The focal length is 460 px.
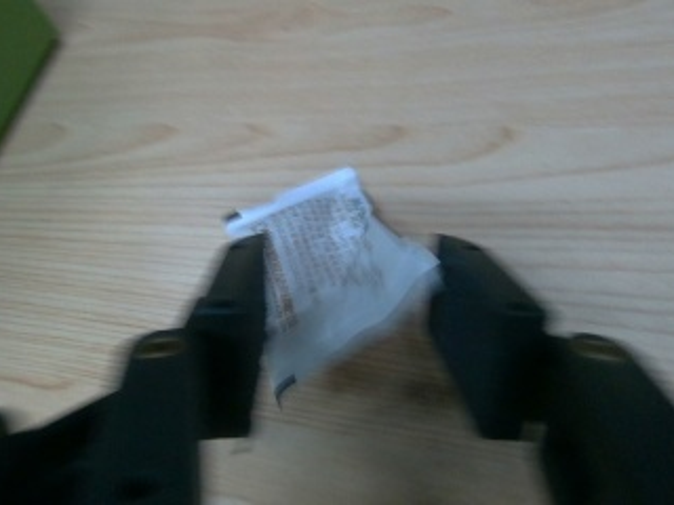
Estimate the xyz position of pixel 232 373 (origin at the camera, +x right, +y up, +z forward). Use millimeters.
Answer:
(-17, -20, 75)

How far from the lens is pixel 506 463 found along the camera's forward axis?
105mm

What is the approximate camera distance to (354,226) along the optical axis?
106 mm

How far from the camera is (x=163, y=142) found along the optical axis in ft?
0.541

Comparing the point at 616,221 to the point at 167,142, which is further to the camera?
the point at 167,142

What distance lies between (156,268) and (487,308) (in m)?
0.104

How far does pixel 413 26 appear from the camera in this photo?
0.172m

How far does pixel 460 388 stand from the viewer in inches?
3.35

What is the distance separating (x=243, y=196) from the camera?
0.486 feet

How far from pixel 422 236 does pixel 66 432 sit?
0.325 feet

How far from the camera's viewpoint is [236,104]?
168mm

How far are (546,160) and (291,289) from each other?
0.290 feet

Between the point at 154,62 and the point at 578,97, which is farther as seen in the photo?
the point at 154,62

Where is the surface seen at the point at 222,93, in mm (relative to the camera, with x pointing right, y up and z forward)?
(-44, 61, 172)

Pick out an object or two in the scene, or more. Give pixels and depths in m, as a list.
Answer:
- white printed sachet (333, 278): 0.098 m

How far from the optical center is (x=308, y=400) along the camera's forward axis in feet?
0.380

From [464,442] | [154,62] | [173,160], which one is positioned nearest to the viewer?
[464,442]

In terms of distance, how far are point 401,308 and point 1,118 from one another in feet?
0.598
